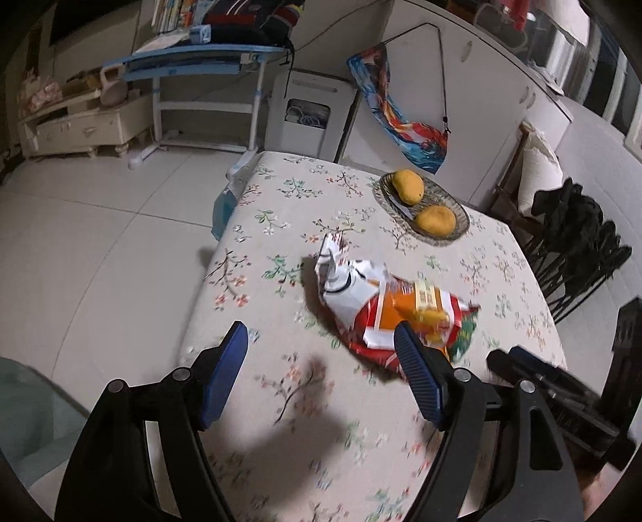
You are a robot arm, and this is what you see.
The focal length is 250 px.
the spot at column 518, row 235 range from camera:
42in
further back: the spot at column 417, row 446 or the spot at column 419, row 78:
The spot at column 419, row 78
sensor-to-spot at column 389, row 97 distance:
34in
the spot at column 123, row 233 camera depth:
27in
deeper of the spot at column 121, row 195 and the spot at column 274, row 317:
The spot at column 121, row 195
